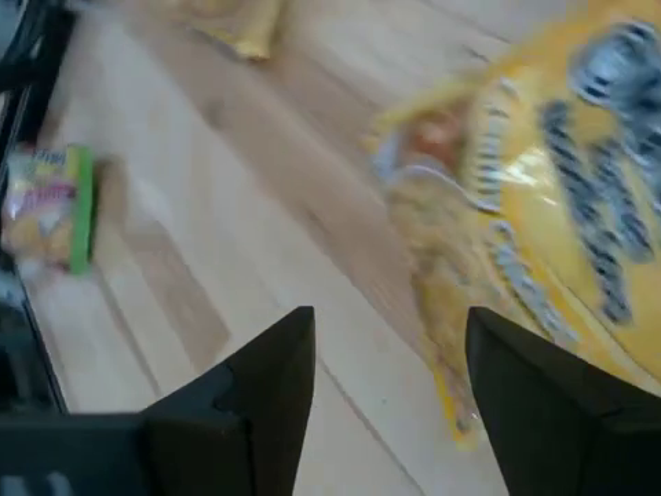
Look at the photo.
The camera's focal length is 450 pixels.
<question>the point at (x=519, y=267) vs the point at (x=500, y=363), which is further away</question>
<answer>the point at (x=519, y=267)</answer>
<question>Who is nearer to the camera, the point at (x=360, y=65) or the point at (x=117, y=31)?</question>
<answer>the point at (x=360, y=65)</answer>
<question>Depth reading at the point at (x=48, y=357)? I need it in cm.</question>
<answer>47.3 centimeters</answer>
